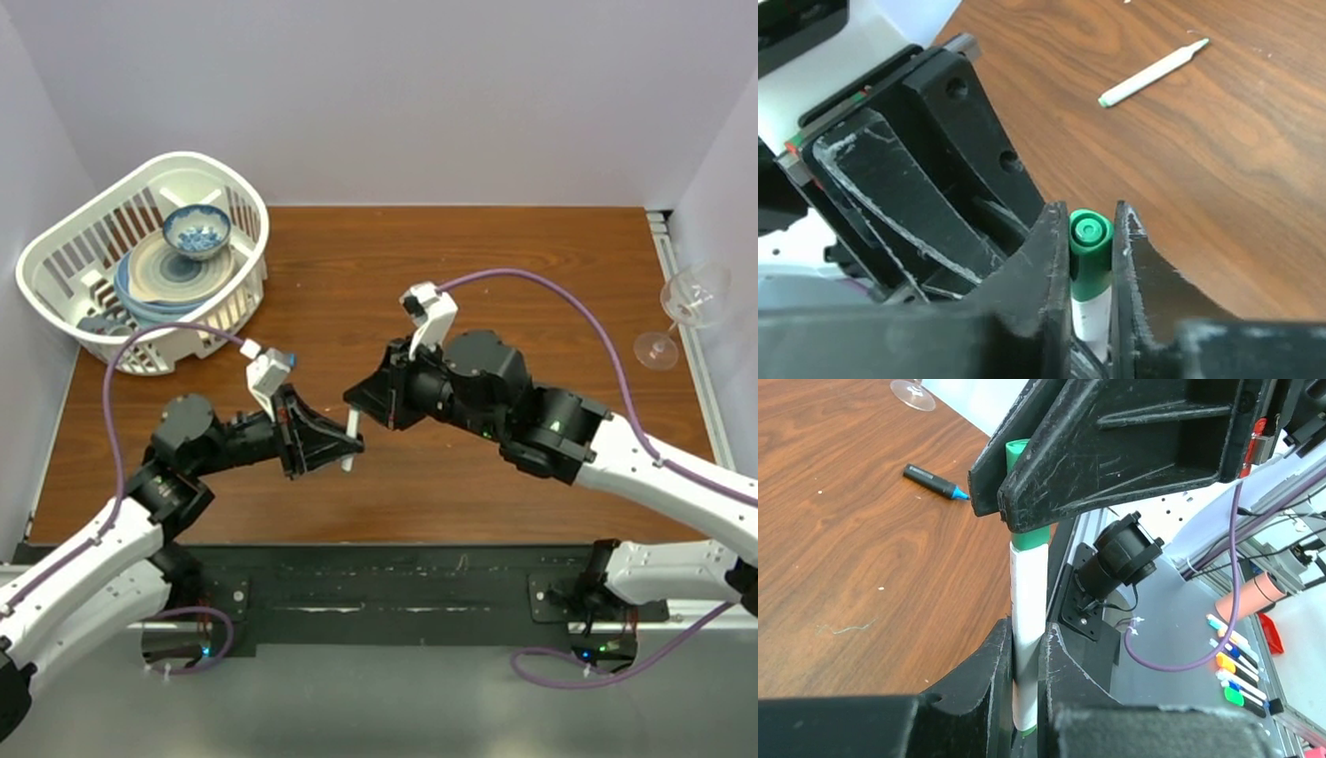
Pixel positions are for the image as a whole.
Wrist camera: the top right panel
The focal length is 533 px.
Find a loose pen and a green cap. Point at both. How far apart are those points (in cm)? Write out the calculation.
Loose pen: pixel (1152, 74), depth ≈ 47.5 cm
Green cap: pixel (1089, 238), depth ≈ 12.9 cm
Difference across the image ≈ 10.3 cm
Depth difference = 47.5 − 12.9 = 34.6 cm
Distance = √(difference across the image² + depth difference²) = √(10.3² + 34.6²) = 36.1 cm
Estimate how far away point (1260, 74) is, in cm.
43.0
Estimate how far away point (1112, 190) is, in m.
0.474
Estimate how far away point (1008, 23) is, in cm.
60.5
